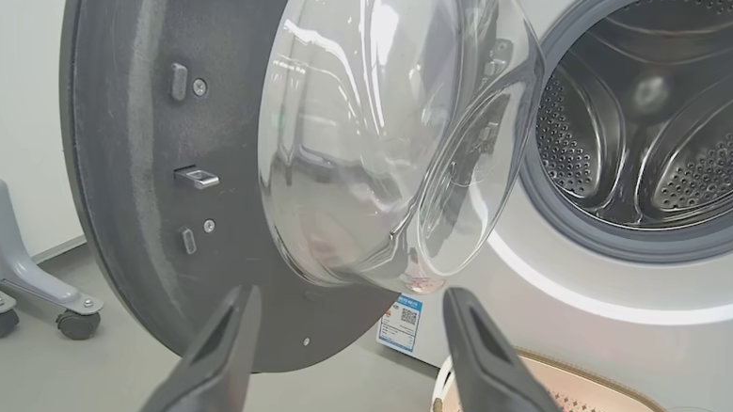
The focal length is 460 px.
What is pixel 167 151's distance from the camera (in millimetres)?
222

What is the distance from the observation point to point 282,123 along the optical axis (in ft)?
0.85

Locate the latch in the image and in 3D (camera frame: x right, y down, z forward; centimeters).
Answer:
[197,178], at (-8.5, -1.4, 23.6)

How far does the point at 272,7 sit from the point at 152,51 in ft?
0.23

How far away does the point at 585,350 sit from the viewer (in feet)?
2.00

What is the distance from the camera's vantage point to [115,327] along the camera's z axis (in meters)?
0.65

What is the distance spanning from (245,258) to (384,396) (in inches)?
19.16

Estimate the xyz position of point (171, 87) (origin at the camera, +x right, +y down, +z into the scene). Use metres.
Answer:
(-0.088, -0.054, 0.214)

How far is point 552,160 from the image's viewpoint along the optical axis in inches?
23.95

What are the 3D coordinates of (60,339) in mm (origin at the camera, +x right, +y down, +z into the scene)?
(-421, 183, 606)

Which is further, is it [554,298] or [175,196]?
[554,298]

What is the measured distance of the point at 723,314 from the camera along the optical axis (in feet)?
1.72

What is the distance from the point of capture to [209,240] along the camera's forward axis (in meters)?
0.25

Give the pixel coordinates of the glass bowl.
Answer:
(397,84)

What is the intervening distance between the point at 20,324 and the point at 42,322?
2.8cm

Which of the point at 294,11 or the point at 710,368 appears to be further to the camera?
the point at 710,368

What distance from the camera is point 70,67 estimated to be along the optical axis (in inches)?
7.59

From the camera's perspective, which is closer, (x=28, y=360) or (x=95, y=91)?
(x=95, y=91)

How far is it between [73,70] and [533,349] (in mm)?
634
